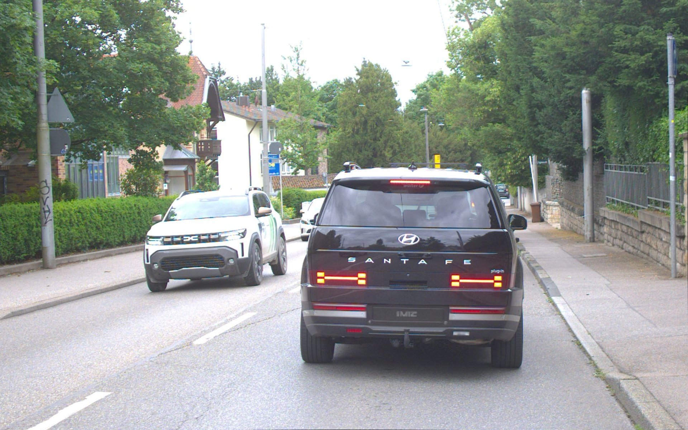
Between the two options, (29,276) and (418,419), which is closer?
(418,419)

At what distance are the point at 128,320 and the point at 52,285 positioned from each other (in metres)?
6.89

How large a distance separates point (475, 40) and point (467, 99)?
3310 millimetres

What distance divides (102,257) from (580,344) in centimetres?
1915

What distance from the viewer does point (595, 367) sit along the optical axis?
36.1 ft

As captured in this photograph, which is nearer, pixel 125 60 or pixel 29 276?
pixel 29 276

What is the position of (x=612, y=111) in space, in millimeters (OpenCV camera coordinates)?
(6880, -2490, 31237)

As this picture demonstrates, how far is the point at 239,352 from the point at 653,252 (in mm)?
13153

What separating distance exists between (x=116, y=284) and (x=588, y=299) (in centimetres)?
895

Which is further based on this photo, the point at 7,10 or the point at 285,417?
the point at 7,10

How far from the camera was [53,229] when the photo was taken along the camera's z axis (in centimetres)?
2619

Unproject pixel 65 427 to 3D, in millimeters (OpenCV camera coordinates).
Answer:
(-1778, 1386, 7894)

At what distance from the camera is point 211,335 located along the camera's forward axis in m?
12.8

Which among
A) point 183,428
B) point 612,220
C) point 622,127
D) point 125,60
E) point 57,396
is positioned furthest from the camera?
point 125,60

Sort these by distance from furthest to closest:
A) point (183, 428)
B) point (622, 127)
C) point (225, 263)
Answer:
point (622, 127), point (225, 263), point (183, 428)

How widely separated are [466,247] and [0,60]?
16.7 meters

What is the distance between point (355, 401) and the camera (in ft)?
29.8

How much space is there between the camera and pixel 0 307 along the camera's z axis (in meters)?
17.6

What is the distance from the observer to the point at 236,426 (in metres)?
8.01

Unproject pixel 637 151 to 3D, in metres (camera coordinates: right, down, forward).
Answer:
(6.33, -1.27, 26.26)

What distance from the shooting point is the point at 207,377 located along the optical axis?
10002 millimetres

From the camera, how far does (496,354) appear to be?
10.3 m

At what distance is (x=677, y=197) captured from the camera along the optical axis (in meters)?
20.6
